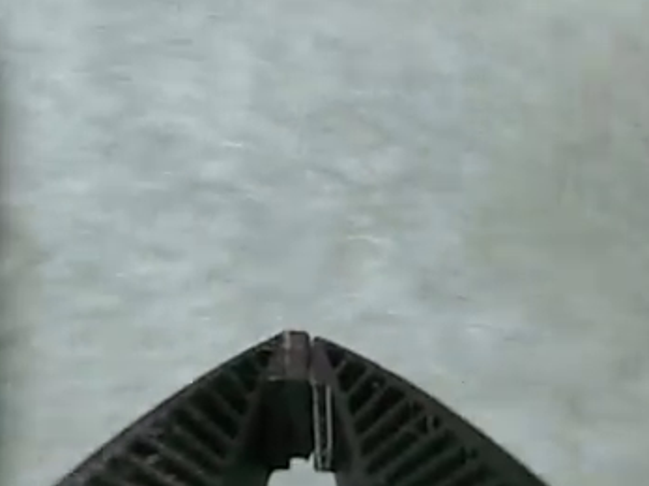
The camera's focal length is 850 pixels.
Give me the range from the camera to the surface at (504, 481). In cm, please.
9.1
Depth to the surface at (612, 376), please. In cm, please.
23.3
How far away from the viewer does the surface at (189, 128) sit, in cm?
23.4
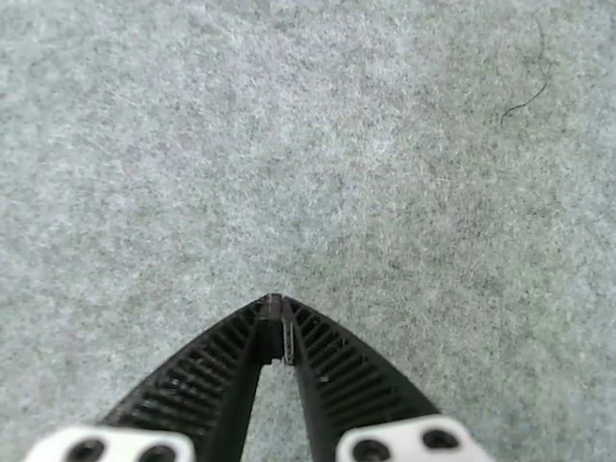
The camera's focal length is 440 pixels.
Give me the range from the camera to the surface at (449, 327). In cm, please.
14.9
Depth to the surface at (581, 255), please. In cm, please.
15.8
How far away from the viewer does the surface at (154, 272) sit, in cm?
14.2
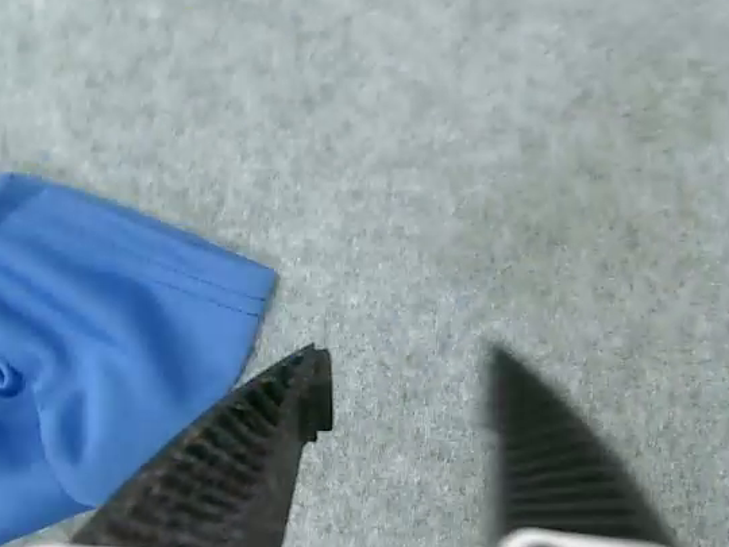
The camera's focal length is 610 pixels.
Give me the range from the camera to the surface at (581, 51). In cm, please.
24.4
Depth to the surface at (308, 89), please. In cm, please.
23.0
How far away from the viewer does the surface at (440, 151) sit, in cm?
23.5
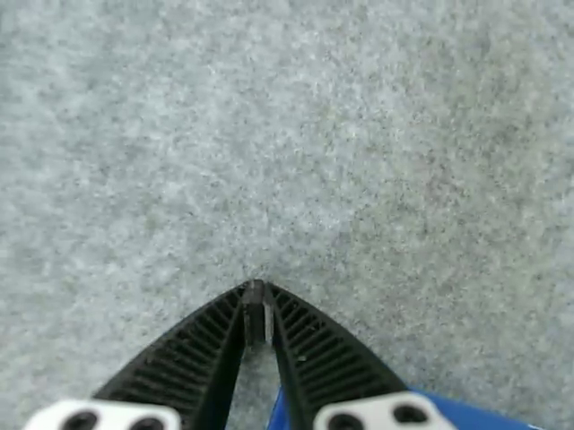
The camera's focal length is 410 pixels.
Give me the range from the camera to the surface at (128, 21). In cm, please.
11.9
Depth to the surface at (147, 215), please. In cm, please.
12.0
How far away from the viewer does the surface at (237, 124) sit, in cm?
12.2
